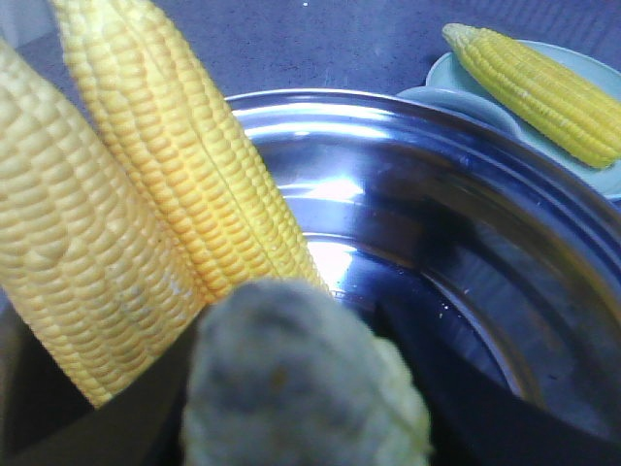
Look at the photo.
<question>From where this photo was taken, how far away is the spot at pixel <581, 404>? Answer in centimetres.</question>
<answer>18 cm</answer>
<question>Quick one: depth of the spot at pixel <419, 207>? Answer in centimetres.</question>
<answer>23 cm</answer>
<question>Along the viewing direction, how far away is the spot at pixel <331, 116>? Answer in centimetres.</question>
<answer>22 cm</answer>
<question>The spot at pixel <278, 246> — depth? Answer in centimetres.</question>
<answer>18 cm</answer>
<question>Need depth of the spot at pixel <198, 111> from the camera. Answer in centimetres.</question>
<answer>16 cm</answer>
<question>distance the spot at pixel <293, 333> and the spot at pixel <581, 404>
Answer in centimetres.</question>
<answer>16 cm</answer>
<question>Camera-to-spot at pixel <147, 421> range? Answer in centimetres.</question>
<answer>8 cm</answer>
